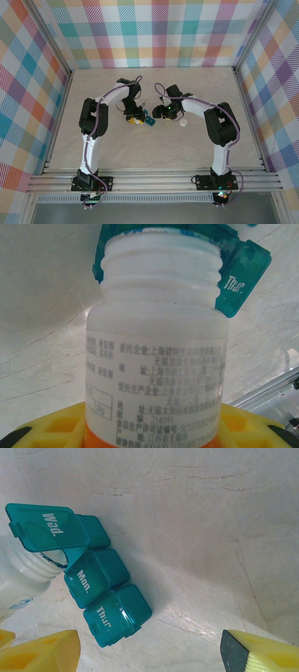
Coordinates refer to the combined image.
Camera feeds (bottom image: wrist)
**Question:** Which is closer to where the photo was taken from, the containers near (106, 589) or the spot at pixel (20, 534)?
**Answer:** spot at pixel (20, 534)

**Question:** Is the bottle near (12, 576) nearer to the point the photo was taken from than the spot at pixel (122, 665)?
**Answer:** Yep

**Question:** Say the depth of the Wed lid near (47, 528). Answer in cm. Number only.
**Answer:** 10.6

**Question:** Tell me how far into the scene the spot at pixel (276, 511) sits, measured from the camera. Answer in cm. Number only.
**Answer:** 8.8

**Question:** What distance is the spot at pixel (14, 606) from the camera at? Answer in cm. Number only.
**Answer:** 11.6

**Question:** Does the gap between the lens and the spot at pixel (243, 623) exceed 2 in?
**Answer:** Yep

